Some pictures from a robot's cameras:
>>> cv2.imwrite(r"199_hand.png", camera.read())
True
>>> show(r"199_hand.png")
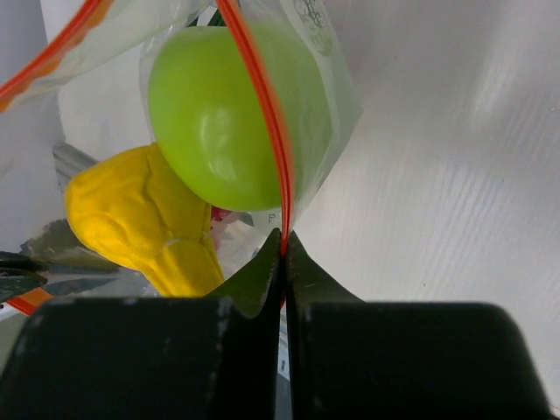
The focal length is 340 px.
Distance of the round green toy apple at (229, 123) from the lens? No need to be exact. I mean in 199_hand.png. 13 centimeters.
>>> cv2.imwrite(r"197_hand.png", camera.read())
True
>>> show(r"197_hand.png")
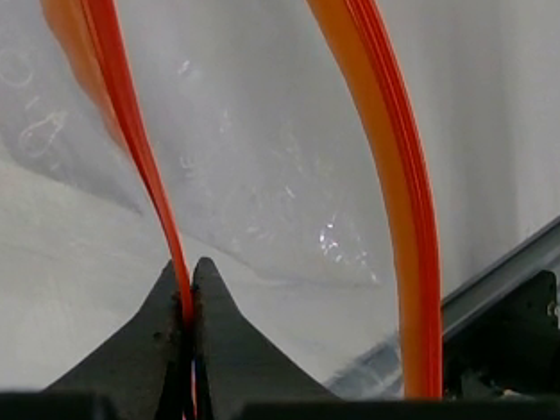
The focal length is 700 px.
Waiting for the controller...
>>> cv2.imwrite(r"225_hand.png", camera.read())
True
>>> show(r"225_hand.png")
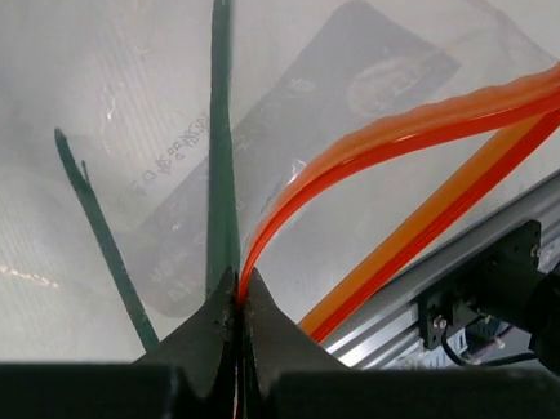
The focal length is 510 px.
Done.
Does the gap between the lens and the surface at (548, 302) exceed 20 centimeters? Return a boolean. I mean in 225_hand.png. True
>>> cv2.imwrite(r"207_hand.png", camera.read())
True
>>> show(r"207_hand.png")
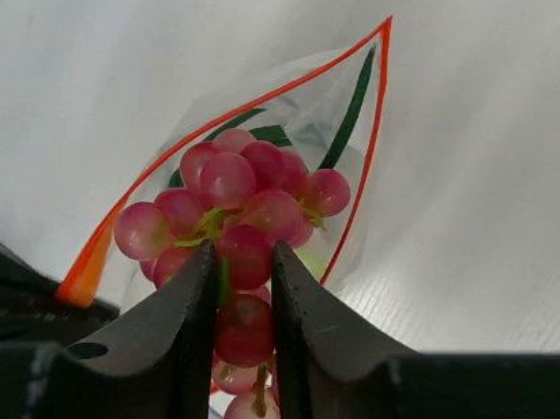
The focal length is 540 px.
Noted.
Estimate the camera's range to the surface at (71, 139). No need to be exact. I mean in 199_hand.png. 60 centimeters.
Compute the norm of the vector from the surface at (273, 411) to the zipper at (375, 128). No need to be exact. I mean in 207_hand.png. 30 centimeters.
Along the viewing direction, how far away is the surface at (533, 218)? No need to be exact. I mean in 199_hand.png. 21 centimeters.
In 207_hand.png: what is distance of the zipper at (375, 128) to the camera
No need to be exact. 41 centimeters.
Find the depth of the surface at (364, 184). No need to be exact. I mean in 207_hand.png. 41 centimeters.
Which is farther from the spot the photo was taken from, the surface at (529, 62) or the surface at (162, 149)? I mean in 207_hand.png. The surface at (162, 149).
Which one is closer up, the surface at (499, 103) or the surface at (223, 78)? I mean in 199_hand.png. The surface at (223, 78).
